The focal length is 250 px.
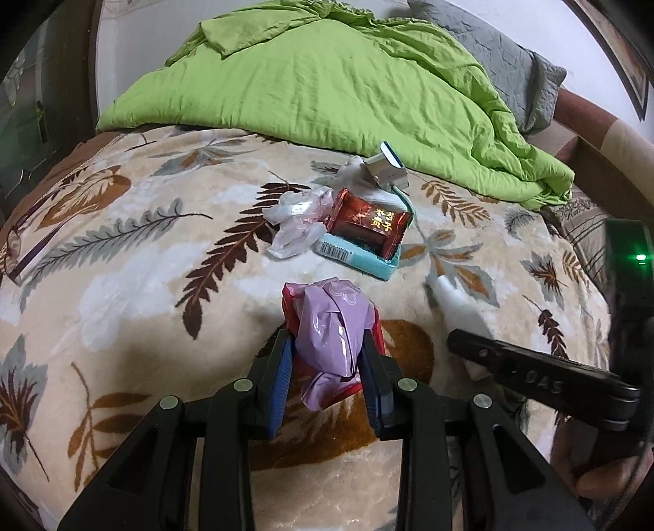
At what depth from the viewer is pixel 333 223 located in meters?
0.225

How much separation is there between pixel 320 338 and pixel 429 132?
0.559 m

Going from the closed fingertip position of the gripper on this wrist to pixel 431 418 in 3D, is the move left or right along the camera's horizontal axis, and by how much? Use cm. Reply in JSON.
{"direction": "right", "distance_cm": 3.1}

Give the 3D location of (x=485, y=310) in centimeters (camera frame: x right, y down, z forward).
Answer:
(16.9, 4.0, 22.6)

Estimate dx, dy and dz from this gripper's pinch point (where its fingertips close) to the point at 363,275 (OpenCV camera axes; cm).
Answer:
(3.4, -3.2, 9.7)

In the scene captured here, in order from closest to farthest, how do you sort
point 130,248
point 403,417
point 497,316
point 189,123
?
point 403,417, point 130,248, point 497,316, point 189,123

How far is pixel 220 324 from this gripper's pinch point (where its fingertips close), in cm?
7.7

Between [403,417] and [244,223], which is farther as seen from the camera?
[244,223]

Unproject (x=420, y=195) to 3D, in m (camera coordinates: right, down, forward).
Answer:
(0.154, -0.125, 0.376)

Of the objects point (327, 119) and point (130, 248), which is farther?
point (327, 119)

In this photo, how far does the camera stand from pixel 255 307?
0.177m

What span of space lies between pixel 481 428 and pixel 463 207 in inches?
16.29

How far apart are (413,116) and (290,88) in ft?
0.904

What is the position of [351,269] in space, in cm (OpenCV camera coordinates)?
(2.3, -0.3, 23.0)

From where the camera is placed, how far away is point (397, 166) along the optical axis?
215mm

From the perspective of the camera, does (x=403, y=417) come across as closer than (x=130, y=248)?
Yes

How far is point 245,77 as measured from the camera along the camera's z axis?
1.212 ft

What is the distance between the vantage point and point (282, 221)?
0.675 ft

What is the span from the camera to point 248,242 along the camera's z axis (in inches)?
8.79

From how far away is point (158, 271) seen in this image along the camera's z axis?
0.567 ft

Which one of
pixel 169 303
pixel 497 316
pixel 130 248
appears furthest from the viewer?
pixel 497 316

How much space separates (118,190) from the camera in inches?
9.31

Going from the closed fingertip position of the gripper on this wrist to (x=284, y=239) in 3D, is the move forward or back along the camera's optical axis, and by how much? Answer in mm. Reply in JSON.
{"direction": "forward", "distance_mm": 77}

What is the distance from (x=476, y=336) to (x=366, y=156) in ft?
1.305

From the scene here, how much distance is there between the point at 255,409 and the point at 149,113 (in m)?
0.573

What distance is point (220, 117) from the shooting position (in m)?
0.381

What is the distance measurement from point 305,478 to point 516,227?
0.557m
